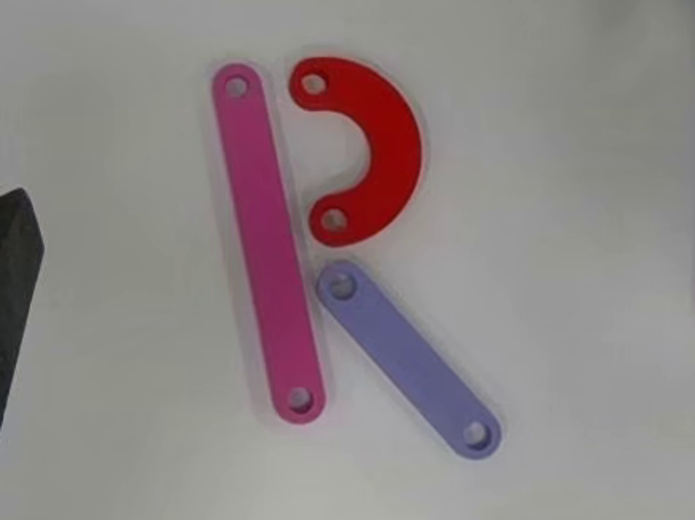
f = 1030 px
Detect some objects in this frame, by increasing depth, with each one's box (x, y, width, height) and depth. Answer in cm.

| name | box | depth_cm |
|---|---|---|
| magenta plastic strip | [212, 64, 114, 361] | 35.7 |
| purple plastic strip | [315, 261, 186, 199] | 36.6 |
| red curved plastic piece | [289, 57, 134, 189] | 37.5 |

